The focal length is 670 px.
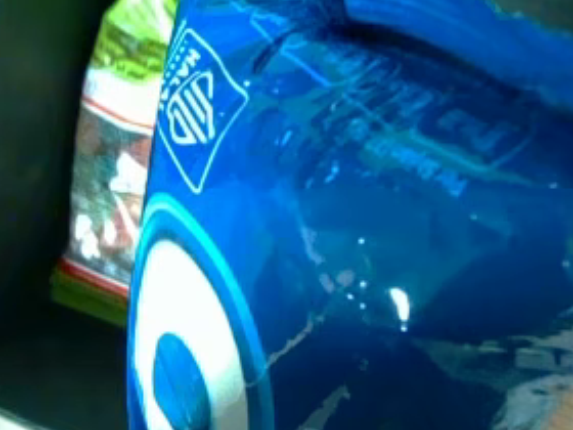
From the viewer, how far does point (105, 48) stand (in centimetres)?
24.9

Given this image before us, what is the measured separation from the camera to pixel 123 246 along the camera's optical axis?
265 mm

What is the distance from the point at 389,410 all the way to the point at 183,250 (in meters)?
0.03

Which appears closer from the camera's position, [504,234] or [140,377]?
[504,234]

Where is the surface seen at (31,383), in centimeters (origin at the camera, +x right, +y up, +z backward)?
(-9.5, -6.3, -24.4)

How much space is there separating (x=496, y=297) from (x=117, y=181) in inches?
8.66

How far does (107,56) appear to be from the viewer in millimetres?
249

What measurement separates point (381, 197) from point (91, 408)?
0.21m

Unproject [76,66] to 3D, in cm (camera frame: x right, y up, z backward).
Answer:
(-8.0, 5.6, -25.1)

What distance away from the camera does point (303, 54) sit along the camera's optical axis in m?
0.07

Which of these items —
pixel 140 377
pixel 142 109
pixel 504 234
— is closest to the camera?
pixel 504 234

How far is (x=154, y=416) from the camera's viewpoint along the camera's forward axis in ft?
0.23

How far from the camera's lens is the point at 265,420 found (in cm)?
6.2

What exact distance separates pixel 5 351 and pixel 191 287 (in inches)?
8.65

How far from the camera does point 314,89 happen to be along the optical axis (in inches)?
2.51

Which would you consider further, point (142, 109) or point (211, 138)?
point (142, 109)

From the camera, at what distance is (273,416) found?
2.42 inches

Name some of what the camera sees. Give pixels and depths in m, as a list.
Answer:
- glossy blue foil packet (381, 332): 0.056 m
